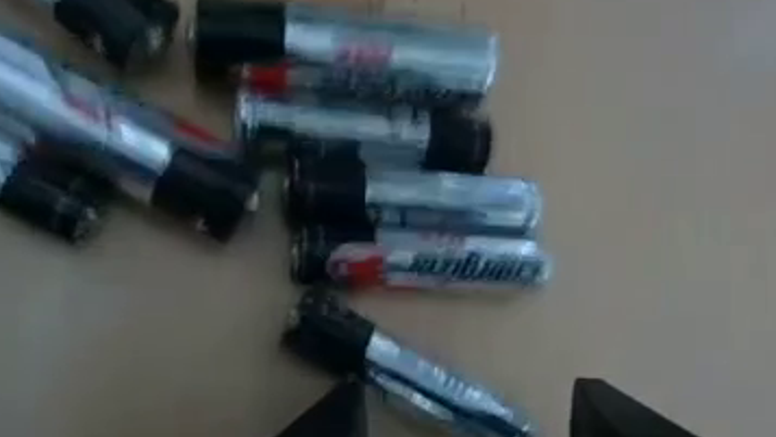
If I want to set a napkin beside the dark battery at column 390, row 135 on the side facing the silvery battery at column 172, row 168, which side of the dark battery at column 390, row 135 is that in the image, right or left?
Answer:
Left
If sunlight bounced off a mirror at the dark battery at column 390, row 135 and landed on the silvery battery at column 172, row 168, which way in the frame would the reflected light travel, right or left?
Answer:
Left
